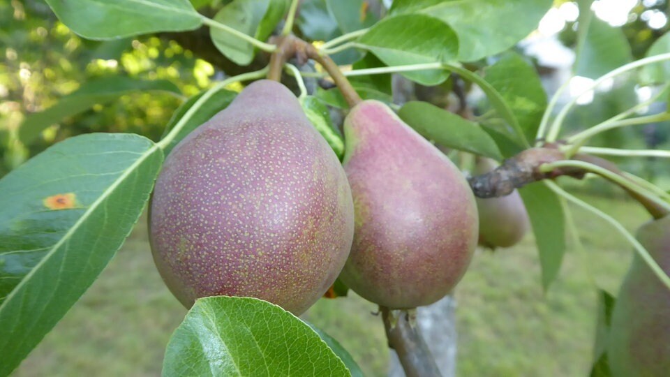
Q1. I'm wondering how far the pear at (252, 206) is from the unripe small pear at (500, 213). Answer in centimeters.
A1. 22.8 centimeters

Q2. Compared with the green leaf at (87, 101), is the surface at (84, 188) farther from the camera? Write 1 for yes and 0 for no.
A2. 0

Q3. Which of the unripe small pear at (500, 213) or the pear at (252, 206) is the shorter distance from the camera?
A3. The pear

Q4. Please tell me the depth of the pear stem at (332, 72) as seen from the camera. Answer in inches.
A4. 11.9 inches

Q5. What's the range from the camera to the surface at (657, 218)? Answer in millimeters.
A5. 305 millimeters

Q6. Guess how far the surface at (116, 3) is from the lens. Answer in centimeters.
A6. 28.3 centimeters

